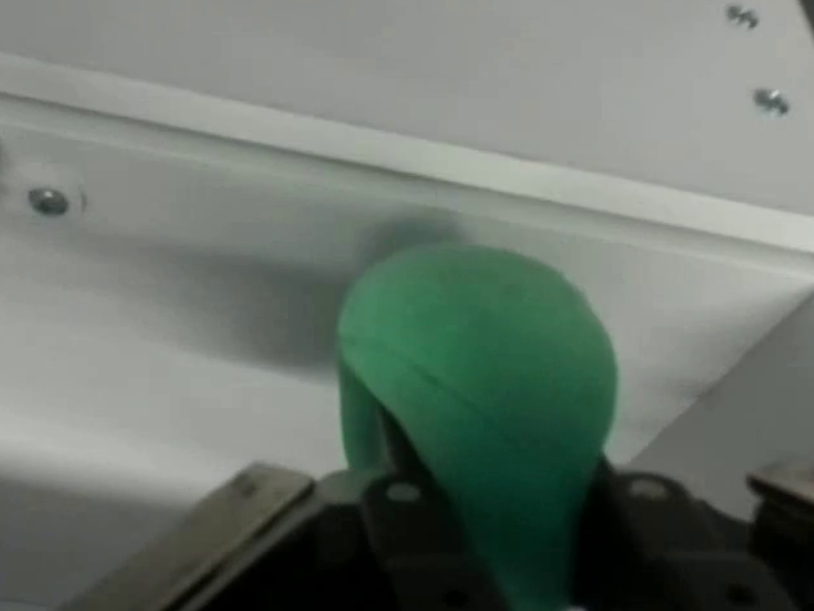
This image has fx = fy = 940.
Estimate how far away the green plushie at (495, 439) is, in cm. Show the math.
Real size ≈ 4.4 cm
Endpoints: (340, 402), (598, 464)
Size in the image = sqrt((598 - 340)^2 + (464 - 402)^2) = 265 px
Distance = focal length * real size / size in the image = 940 * 4.4 / 265 = 15.6 cm
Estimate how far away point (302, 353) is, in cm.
23.1
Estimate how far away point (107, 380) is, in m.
0.245
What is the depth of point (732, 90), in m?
0.204
